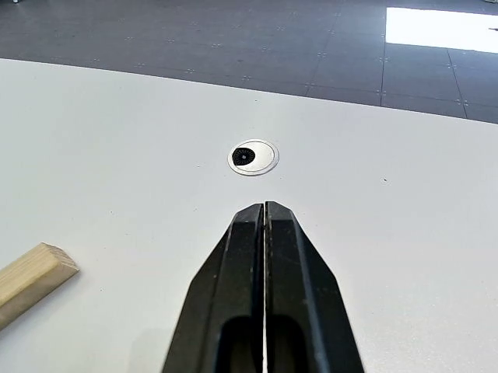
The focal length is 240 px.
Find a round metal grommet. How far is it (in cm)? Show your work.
Position in the image: (253, 157)
Endpoints: (228, 157), (278, 157)
Size in pixels = 278 - 228 = 50 px
Physical size: about 5.9 cm
Depth = focal length * physical size / size in pixels = 240 * 5.9 / 50 = 28.3 cm
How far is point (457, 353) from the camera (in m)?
0.16
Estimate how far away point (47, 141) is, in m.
0.32
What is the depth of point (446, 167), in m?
0.25
